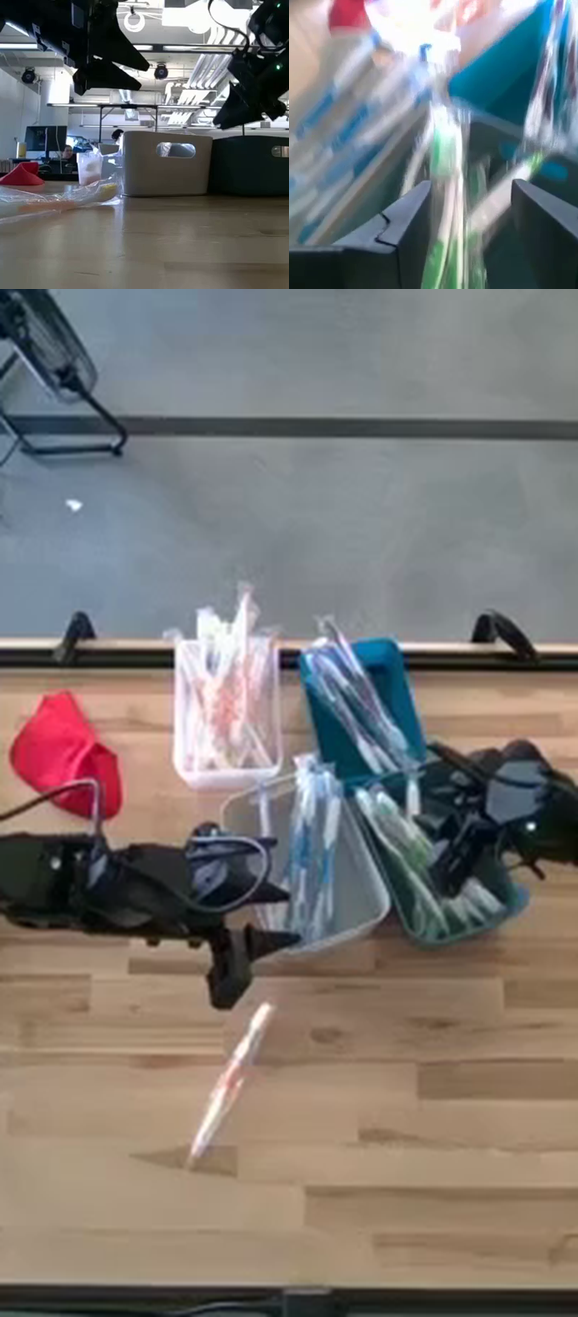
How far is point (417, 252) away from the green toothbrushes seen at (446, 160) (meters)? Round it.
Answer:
0.08
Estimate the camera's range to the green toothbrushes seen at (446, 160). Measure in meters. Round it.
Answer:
0.15
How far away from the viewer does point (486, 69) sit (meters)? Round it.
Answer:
0.25
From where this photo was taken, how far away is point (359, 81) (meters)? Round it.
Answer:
0.22
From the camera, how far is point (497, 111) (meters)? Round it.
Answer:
0.27
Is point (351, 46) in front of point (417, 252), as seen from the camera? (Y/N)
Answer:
N
